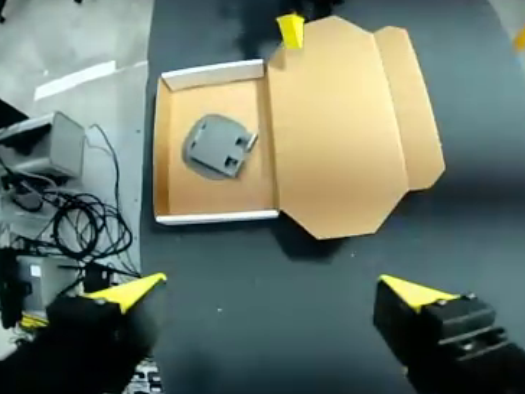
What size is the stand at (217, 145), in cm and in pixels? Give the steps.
Real size ≈ 7.4 cm
Edges: (209, 171), (227, 117)
Size in the image = √((227 - 209)² + (171 - 117)²) = 57 px
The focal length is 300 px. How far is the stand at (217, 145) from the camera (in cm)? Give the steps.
Depth = focal length × real size / size in the image = 300 × 7.4 / 57 = 38.9 cm
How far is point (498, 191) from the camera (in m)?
0.360
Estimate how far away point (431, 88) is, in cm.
40.7
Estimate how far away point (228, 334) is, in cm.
33.1
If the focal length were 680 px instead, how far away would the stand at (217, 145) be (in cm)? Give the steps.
Depth = focal length × real size / size in the image = 680 × 7.4 / 57 = 88.3 cm
